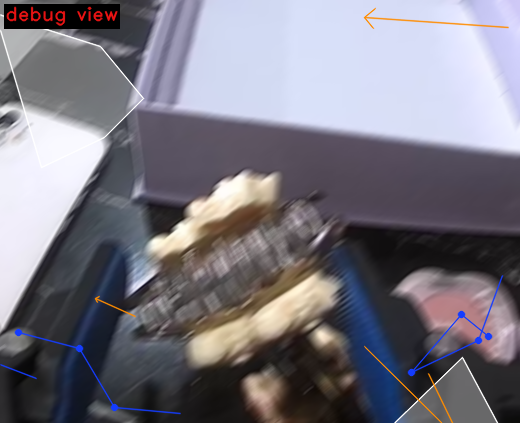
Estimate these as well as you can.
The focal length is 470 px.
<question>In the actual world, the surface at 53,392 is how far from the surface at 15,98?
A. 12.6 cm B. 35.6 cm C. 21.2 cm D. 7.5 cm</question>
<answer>C</answer>
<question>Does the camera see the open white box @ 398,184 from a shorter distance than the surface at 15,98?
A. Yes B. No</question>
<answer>A</answer>
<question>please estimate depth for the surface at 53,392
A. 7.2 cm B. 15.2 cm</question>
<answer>A</answer>
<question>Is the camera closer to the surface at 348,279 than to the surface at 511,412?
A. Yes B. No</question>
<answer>B</answer>
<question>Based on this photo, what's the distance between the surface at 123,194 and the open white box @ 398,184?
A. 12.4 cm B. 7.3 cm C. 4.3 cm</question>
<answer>A</answer>
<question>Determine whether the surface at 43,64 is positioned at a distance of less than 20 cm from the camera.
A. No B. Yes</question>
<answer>A</answer>
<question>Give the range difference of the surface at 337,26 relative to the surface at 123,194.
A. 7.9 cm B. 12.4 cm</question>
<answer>A</answer>
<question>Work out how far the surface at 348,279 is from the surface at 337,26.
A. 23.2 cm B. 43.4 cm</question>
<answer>A</answer>
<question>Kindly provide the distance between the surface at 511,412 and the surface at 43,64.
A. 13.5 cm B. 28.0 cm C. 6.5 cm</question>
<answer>B</answer>
